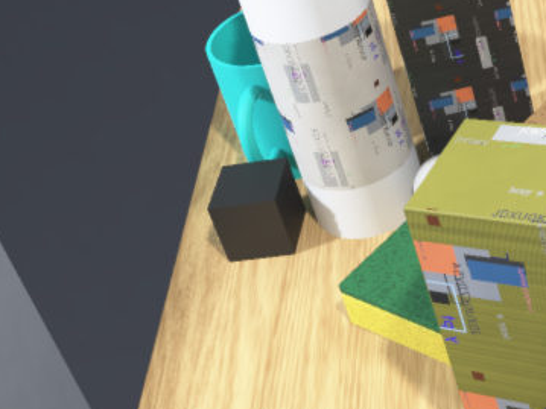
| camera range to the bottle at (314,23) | 74 centimetres |
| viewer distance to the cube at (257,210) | 82 centimetres |
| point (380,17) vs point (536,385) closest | Point (536,385) |
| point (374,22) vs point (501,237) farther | Point (374,22) |
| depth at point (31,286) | 230 centimetres |
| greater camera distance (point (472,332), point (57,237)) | Point (57,237) |
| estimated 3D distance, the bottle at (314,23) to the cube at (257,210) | 14 centimetres |
